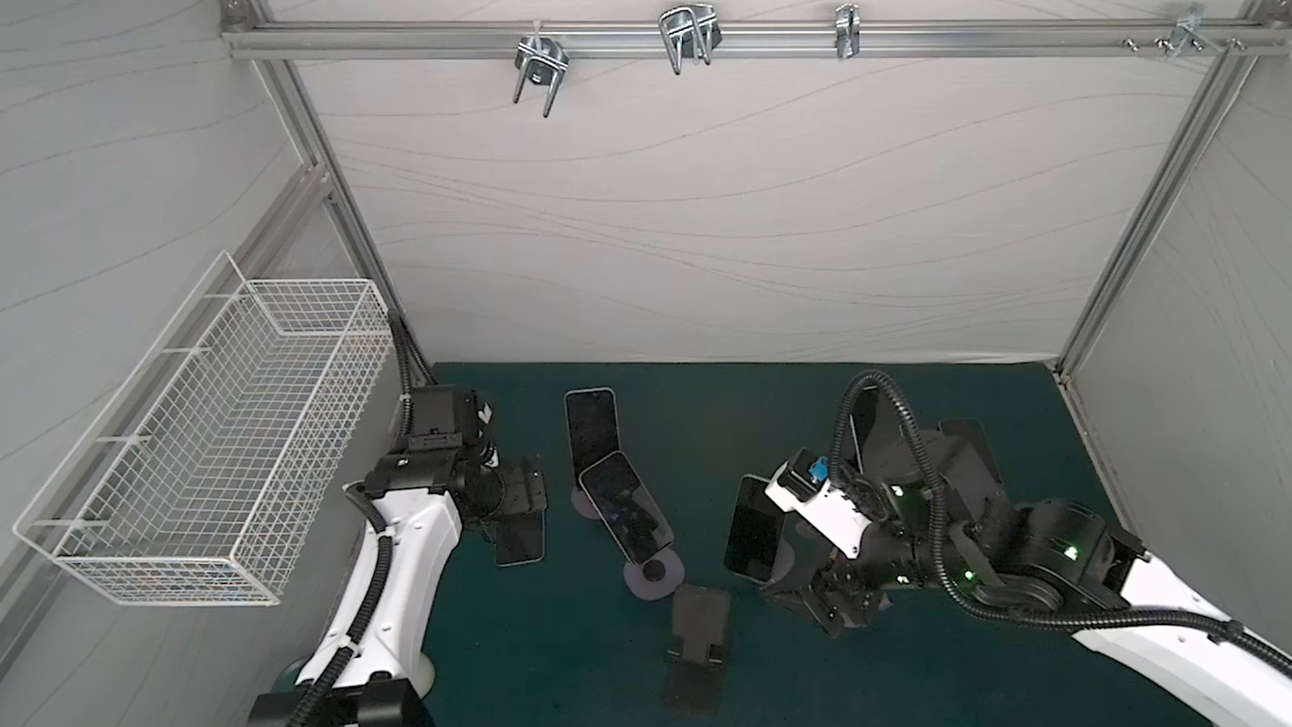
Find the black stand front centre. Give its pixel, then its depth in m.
(697, 690), 0.871 m
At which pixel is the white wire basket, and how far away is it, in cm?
(200, 479), 69.2 cm
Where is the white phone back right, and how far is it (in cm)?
(885, 459), 51.3 cm
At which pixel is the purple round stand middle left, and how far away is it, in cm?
(660, 576), 97.5 cm
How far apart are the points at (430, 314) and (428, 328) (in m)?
0.043
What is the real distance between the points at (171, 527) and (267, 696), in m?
0.353
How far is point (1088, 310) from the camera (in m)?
1.173
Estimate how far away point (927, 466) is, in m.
0.477
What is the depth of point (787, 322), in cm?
119.9
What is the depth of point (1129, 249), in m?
1.065
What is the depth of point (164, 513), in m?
0.654
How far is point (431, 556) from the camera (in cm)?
53.6
